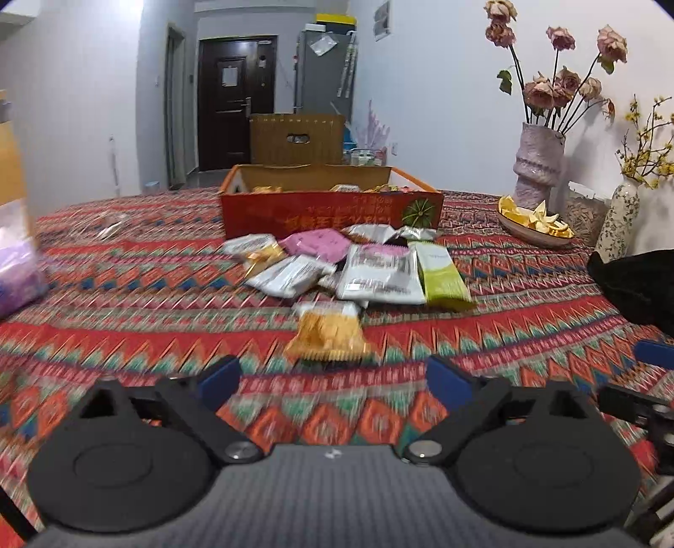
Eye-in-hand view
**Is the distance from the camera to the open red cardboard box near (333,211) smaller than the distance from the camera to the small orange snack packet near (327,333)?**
No.

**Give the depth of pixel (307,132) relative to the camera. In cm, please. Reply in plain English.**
Pixel (307,132) is at a depth of 119.4 cm.

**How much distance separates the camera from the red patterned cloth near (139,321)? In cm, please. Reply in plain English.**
From the viewpoint of this photo, the red patterned cloth near (139,321) is 25.7 cm away.

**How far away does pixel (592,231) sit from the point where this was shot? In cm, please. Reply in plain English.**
Along the camera's viewing axis, pixel (592,231) is 52.3 cm out.

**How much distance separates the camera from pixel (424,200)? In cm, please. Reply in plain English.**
The camera's distance to pixel (424,200) comes out to 44.2 cm.

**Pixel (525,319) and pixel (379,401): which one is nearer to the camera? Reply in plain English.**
Pixel (525,319) and pixel (379,401) differ in depth, and the closer of them is pixel (379,401).

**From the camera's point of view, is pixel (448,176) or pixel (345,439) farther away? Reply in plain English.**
Measured from the camera, the farther of pixel (345,439) and pixel (448,176) is pixel (448,176).

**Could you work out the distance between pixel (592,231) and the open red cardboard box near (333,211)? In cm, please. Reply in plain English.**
Pixel (592,231) and the open red cardboard box near (333,211) sit about 58.4 cm from each other.

